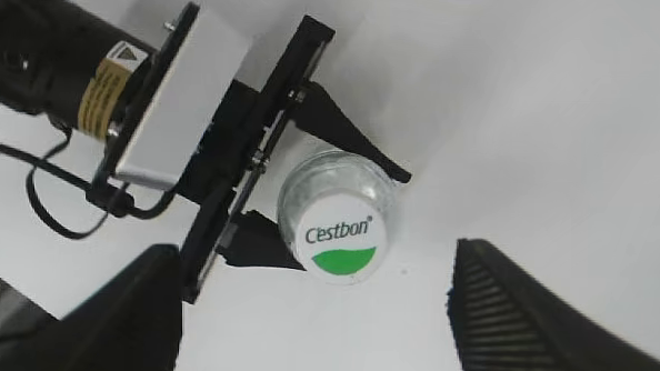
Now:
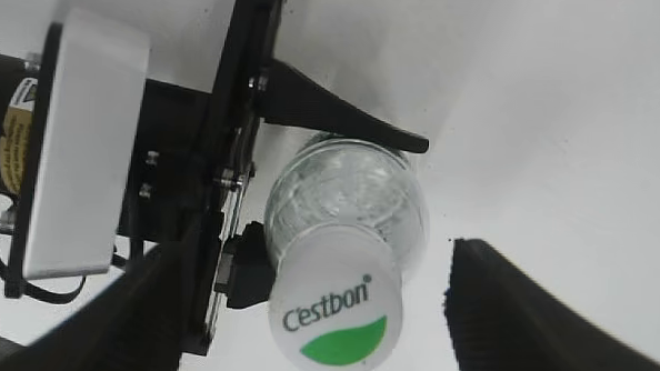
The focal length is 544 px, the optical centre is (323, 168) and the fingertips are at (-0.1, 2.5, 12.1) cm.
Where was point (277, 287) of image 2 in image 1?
[305, 211]
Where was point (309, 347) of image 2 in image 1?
[319, 257]
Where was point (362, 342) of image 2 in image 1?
[355, 262]
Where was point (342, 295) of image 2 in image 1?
[350, 226]
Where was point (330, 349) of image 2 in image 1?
[332, 261]
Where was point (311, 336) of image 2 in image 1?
[322, 249]
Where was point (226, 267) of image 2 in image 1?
[230, 234]
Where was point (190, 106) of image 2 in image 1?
[242, 97]
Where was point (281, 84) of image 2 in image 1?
[314, 101]
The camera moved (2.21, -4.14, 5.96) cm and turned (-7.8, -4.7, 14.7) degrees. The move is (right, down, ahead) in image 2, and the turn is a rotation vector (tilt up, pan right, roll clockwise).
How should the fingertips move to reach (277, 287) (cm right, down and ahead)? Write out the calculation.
Same point in image 1: (305, 211)
Lens distortion: small
With the camera's turn undone = (305, 211) rotated by (7.8, 4.7, -14.7) degrees = (351, 135)
Parallax in y = 135 - 287 = -152 px
Pixels from centre = 135 - 168 = -33 px
Depth = (focal length * move down - pixels from centre * move ahead) / parallax = (544 * (-4.14) - (-33) * 5.96) / (-152) = (-2252.16 - (-196.68)) / (-152) = -2055.48 / (-152) = 13.5 cm
Right of the camera = (x - centre x) * depth / focal length = (277 - 323) * 13.5 / 544 = -1.1 cm
Down from the camera = (y - centre y) * depth / focal length = (287 - 168) * 13.5 / 544 = 3.0 cm
From the fingertips = (right, down, depth) - fingertips = (-1.1, 3.0, 13.5) - (-0.1, 2.5, 12.1) = (-1.0, 0.5, 1.4) cm
Would closing now pinch that exact spot? maybe
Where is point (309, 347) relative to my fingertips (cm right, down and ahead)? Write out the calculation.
Same point in image 1: (319, 257)
Lens distortion: small
With the camera's turn undone = (319, 257) rotated by (7.8, 4.7, -14.7) degrees = (376, 176)
Parallax in y = 176 - 347 = -171 px
Pixels from centre = 176 - 168 = 8 px
Depth = (focal length * move down - pixels from centre * move ahead) / parallax = (544 * (-4.14) - 8 * 5.96) / (-171) = (-2252.16 - 47.68) / (-171) = -2299.84 / (-171) = 13.4 cm
Right of the camera = (x - centre x) * depth / focal length = (309 - 323) * 13.4 / 544 = -0.3 cm
Down from the camera = (y - centre y) * depth / focal length = (347 - 168) * 13.4 / 544 = 4.4 cm
From the fingertips = (right, down, depth) - fingertips = (-0.3, 4.4, 13.4) - (-0.1, 2.5, 12.1) = (-0.2, 1.9, 1.3) cm
Would closing now pinch that exact spot? no
